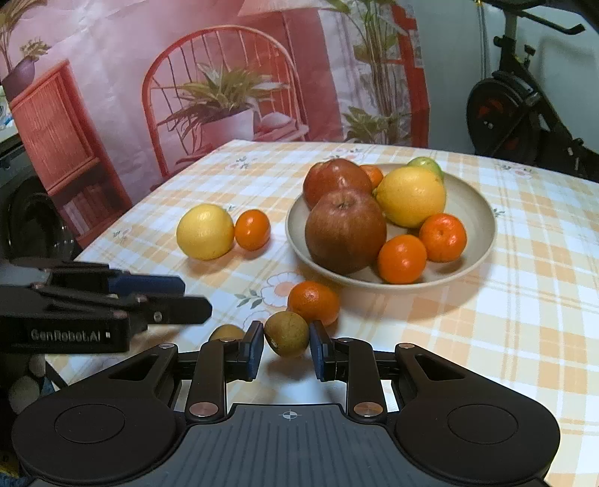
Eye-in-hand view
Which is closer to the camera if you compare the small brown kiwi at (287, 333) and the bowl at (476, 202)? The small brown kiwi
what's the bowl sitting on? a table with a checked tablecloth
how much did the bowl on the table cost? I can't tell the price of the bowl from a photo.
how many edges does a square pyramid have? eight edges
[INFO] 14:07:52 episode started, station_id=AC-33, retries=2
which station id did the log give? The log gives station id AC-33.
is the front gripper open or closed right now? It's closed around a small round brown fruit.
